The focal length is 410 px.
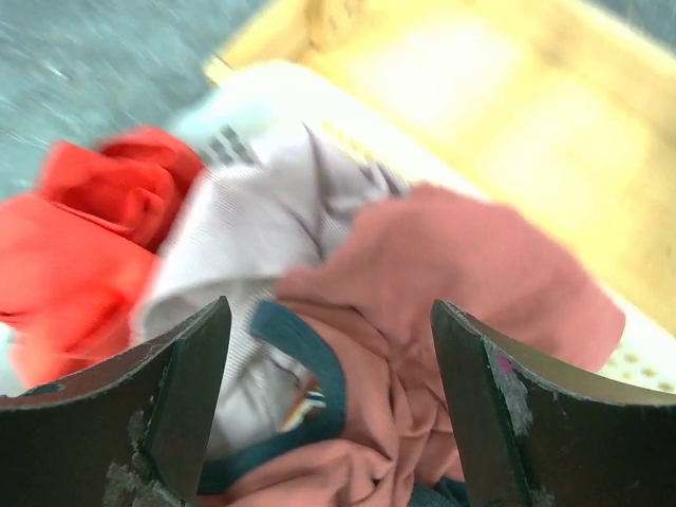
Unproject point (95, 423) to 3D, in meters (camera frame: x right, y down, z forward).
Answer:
(-0.038, 0.027, 0.065)

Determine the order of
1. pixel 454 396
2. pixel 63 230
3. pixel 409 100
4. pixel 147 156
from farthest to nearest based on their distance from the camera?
1. pixel 409 100
2. pixel 147 156
3. pixel 63 230
4. pixel 454 396

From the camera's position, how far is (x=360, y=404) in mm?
188

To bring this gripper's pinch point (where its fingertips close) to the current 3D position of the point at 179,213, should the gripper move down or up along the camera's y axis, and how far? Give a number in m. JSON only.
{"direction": "up", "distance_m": 0.041}

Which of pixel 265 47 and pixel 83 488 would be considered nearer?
pixel 83 488

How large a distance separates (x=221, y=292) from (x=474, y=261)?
11.7 cm

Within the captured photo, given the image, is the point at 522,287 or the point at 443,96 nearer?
the point at 522,287

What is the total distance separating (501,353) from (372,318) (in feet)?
0.355

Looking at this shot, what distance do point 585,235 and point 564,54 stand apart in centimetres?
15.5

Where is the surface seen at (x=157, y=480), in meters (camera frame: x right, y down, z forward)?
(-0.038, 0.048, 0.088)

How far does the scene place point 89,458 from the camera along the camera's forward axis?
0.064 metres

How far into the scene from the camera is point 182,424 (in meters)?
0.102

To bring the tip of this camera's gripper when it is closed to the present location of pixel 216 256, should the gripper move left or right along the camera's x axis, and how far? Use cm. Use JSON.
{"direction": "left", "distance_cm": 5.5}

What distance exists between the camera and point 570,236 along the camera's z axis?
0.320 metres

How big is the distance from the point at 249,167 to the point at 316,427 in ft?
0.426

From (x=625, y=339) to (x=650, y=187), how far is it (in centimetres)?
18.8

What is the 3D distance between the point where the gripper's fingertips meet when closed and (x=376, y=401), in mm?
63

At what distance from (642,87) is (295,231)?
30.9 centimetres

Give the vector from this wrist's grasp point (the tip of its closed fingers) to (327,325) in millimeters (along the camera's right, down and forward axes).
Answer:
(-2, 13, 48)

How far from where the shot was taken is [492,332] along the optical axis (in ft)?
0.364

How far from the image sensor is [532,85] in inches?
13.84

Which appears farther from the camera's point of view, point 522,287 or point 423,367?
point 423,367

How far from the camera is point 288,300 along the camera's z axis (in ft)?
0.670

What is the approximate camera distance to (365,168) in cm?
23.0

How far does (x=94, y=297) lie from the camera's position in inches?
7.16

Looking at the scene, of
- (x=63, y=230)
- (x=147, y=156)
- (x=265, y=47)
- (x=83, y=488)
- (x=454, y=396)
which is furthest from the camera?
(x=265, y=47)

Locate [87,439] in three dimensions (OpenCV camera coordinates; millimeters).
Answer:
(-38, 29, 63)
